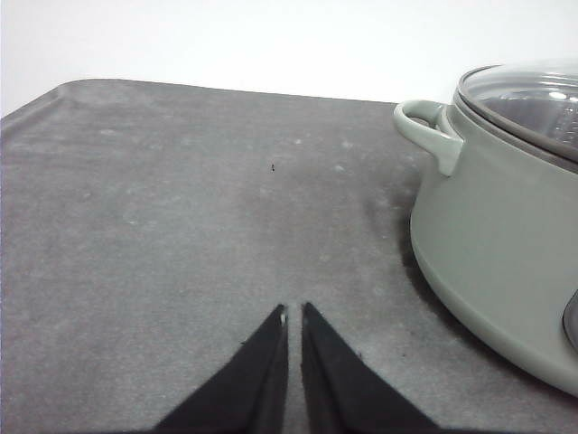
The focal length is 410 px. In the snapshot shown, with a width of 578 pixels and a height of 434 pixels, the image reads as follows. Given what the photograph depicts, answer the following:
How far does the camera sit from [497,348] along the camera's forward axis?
0.809 feet

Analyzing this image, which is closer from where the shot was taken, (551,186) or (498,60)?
(551,186)

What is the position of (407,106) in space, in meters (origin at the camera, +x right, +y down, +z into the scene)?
(0.075, -0.077, 0.286)

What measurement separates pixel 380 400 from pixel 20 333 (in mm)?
263

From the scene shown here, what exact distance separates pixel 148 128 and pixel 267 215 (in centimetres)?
25.0

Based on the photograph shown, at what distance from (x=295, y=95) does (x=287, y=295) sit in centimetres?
49.6

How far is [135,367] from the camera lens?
238 mm

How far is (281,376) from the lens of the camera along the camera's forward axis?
9.3 centimetres

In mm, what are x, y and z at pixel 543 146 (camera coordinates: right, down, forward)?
(115, -33, 196)

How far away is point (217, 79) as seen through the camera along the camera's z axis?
0.70 metres

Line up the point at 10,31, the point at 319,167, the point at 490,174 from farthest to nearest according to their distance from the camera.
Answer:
the point at 10,31
the point at 319,167
the point at 490,174

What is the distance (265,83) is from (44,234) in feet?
1.54

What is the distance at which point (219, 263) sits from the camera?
320 millimetres

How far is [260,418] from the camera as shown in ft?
0.22

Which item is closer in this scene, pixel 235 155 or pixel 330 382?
pixel 330 382

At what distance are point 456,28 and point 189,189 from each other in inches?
20.44

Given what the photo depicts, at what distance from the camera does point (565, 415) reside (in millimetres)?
234

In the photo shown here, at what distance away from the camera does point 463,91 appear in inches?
10.48

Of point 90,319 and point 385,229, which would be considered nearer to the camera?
point 90,319

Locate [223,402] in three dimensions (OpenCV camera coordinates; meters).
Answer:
(-0.012, 0.029, 0.064)

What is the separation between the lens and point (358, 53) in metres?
0.68

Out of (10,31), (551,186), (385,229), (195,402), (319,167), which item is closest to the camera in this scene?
(195,402)

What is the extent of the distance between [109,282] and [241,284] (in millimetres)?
93
